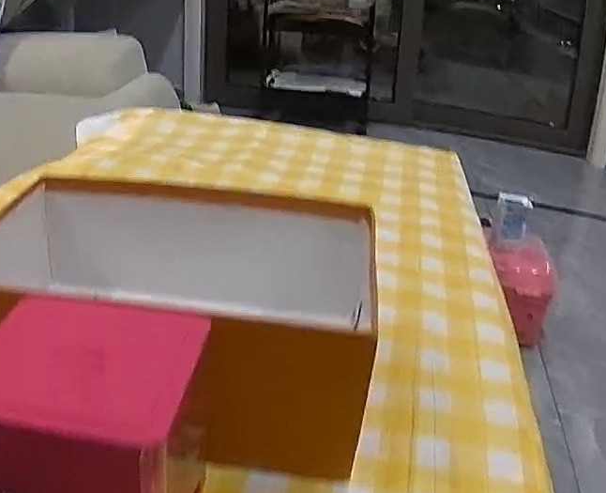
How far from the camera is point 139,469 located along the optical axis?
302mm

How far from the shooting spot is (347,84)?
275.3 cm

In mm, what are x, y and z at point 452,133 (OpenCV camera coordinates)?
(628, -478, 2880)

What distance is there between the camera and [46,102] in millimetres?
1317

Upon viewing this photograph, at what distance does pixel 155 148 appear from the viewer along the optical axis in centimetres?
102.8

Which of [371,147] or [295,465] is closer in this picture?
[295,465]

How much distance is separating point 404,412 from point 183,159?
0.583 metres

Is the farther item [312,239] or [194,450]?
[312,239]

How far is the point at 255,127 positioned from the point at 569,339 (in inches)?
32.54

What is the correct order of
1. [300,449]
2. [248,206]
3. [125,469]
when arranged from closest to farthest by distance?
1. [125,469]
2. [300,449]
3. [248,206]

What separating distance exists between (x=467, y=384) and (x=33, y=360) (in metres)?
0.362

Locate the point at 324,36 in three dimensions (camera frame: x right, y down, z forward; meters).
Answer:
(0.100, -0.826, 2.685)

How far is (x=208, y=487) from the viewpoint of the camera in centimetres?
43.2

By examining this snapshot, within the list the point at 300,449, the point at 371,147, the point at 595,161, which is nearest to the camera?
the point at 300,449

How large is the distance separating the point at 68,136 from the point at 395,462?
883 millimetres

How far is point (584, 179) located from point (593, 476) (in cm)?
171.8

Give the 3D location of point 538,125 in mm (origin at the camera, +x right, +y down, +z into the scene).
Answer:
(1016, -538, 2882)

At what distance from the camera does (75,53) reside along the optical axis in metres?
1.503

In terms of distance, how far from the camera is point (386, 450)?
482 mm

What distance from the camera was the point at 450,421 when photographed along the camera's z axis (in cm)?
52.1

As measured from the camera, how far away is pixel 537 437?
519mm

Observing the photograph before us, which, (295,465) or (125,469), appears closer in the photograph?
(125,469)

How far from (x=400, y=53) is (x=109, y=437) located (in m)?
2.701
